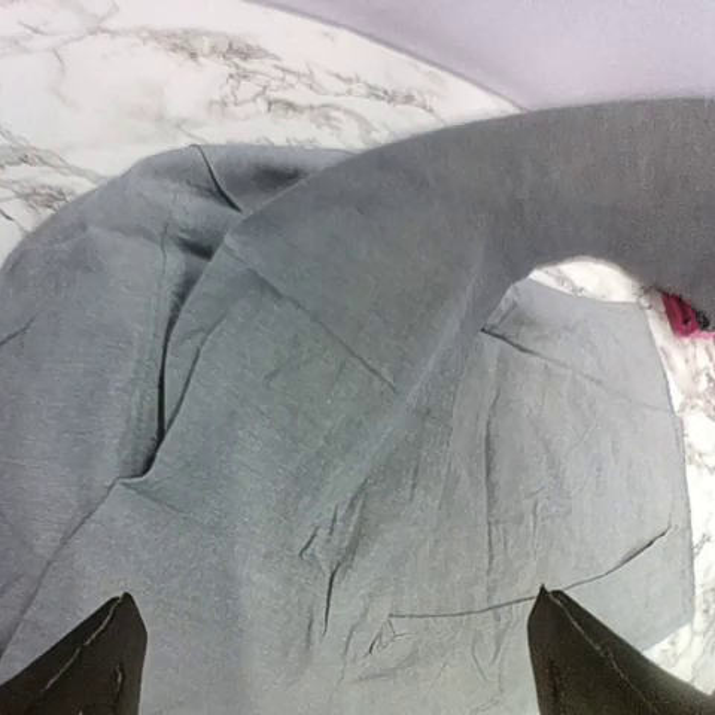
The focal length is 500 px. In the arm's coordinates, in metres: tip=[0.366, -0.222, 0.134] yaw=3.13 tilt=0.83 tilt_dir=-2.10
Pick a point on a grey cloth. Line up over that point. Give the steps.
Grey cloth: at (256, 398)
Going straight down, the gripper lands at: (196, 561)
Error right in the picture ≈ 0.023 m
Error up in the picture ≈ 0.072 m
Picture right, in the arm's axes = (cos(yaw), sin(yaw)) = (cos(3.13), sin(3.13)) = (-1.000, 0.012)
Picture up, in the arm's axes = (-sin(yaw), cos(yaw)) = (-0.012, -1.000)
Move = error right × picture right + error up × picture up = 0.023 × (-1.000, 0.012) + 0.072 × (-0.012, -1.000) = (-0.024, -0.072) m
Target = tip + move = (0.366, -0.222) + (-0.024, -0.072) = (0.342, -0.294) m
Length of the move = √((-0.024)² + (-0.072)²) = 0.076 m
Lined up before moving (within 0.02 m)? 0.076 ≥ 0.02, so no
